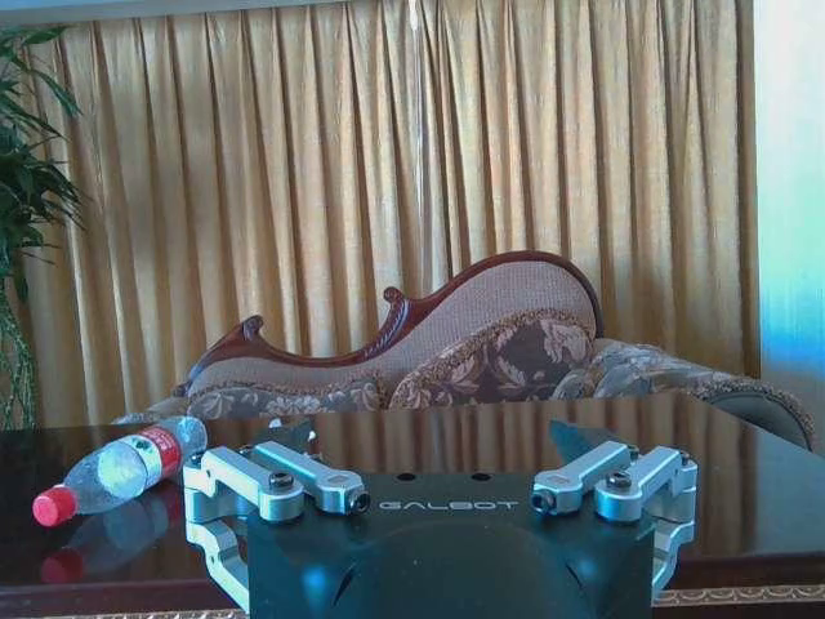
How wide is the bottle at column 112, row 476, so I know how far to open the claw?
About 6 cm
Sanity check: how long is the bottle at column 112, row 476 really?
About 20 cm
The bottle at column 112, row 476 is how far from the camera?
About 51 cm
